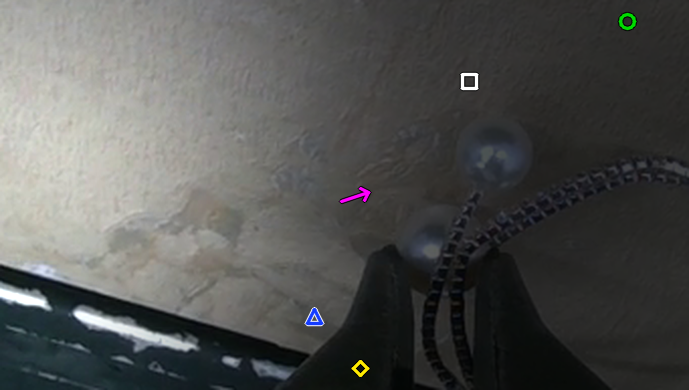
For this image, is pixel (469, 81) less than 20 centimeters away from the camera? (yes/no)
yes

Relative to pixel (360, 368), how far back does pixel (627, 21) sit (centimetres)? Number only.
3.7

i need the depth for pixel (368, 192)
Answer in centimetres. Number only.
15.7

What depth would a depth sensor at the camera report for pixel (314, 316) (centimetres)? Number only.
17.4

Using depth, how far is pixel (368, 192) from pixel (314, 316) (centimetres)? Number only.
3.1

